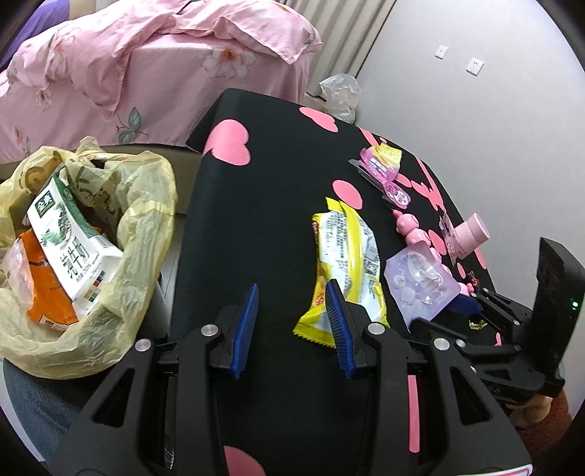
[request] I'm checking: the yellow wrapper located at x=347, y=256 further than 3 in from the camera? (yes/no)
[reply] yes
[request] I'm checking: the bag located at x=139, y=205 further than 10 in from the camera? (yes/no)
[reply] no
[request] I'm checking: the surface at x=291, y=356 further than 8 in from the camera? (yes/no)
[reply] no
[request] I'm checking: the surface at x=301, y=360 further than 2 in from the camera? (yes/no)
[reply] yes
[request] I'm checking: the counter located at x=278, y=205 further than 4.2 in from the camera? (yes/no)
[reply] yes
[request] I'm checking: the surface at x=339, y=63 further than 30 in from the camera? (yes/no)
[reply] yes
